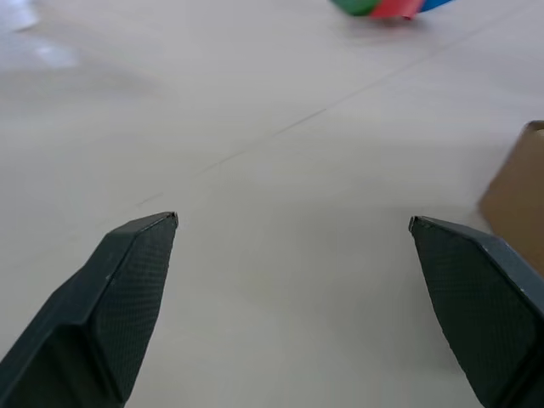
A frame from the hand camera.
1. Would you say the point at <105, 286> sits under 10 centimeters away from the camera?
yes
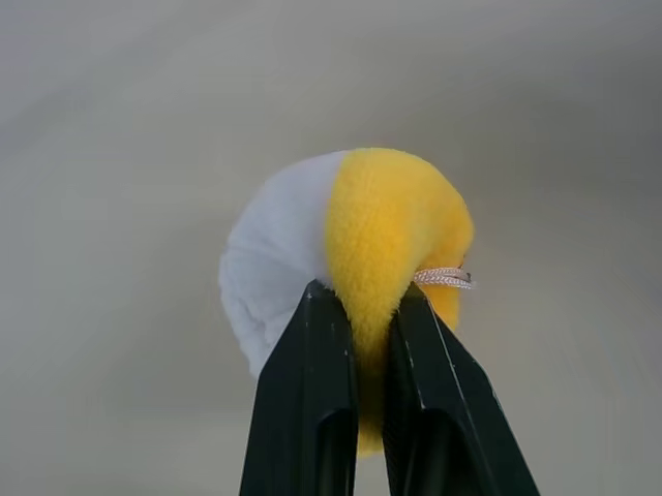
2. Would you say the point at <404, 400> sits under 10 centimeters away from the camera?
yes
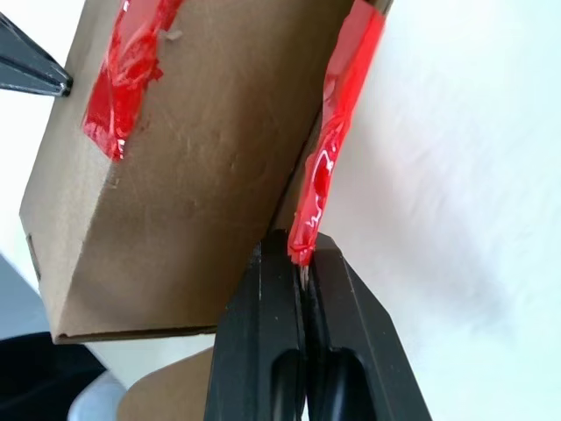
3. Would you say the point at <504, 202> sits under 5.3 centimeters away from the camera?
no
